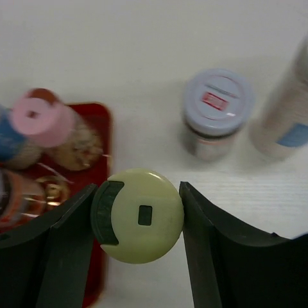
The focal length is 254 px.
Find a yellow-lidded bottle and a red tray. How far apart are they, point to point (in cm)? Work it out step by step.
Yellow-lidded bottle: at (138, 218), depth ≈ 12.2 cm
Red tray: at (98, 122), depth ≈ 33.5 cm
Difference in the image plane ≈ 9.7 cm
Depth difference = 33.5 − 12.2 = 21.3 cm
Straight-line distance = √(difference in the image plane² + depth difference²) = √(9.7² + 21.3²) = 23.4 cm
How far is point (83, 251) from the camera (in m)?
0.110
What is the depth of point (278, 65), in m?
0.329
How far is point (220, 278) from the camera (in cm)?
6.4
